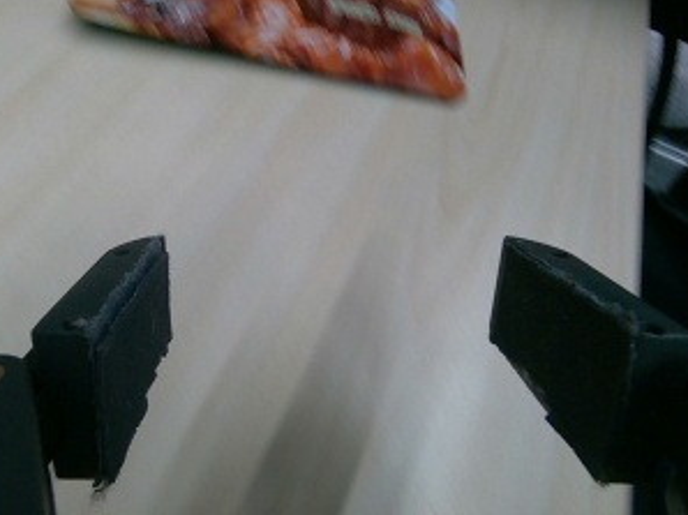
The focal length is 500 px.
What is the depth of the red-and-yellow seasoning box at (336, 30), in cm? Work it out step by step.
True size ≈ 14.0 cm
Endpoints: (128, 30), (455, 30)
Size in pixels = 455 − 128 = 327 px
Depth = focal length × true size ÷ size in pixels = 500 × 14.0 ÷ 327 = 21.4 cm
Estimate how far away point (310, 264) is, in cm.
15.8
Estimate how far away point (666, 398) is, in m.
0.066
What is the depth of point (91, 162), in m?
0.164
